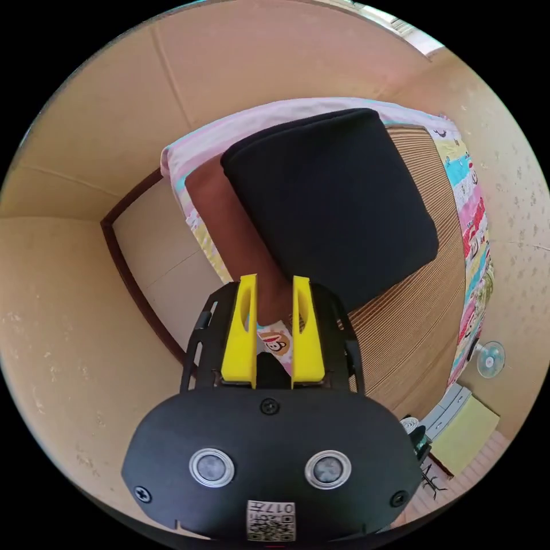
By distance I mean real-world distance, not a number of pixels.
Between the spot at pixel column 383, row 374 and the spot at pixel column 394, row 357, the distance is 4.7 cm.
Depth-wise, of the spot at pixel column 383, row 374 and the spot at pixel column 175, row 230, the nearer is the spot at pixel column 383, row 374.
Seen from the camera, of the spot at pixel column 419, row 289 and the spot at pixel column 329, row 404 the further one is the spot at pixel column 419, row 289.
